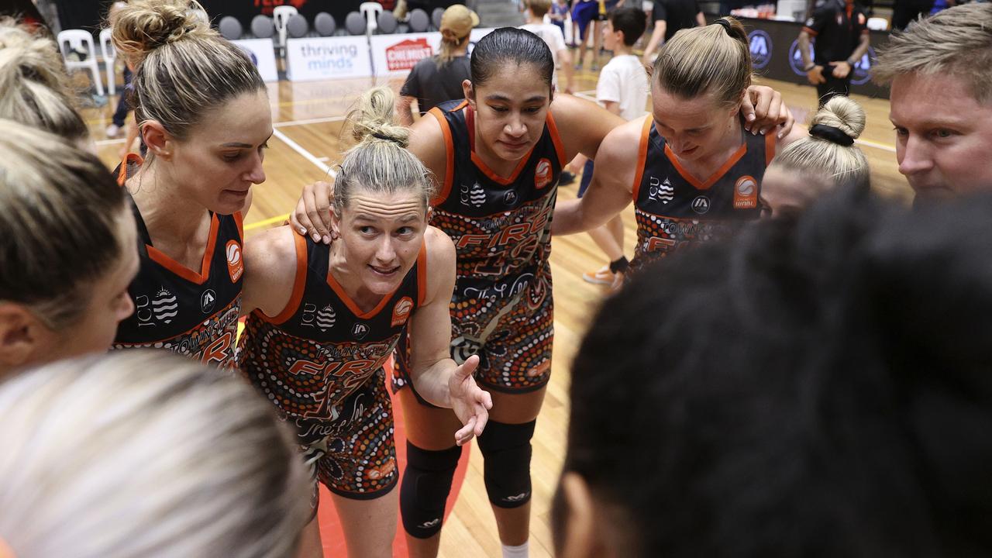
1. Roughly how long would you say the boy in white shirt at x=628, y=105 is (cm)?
135 cm
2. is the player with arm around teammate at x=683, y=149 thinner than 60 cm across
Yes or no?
yes
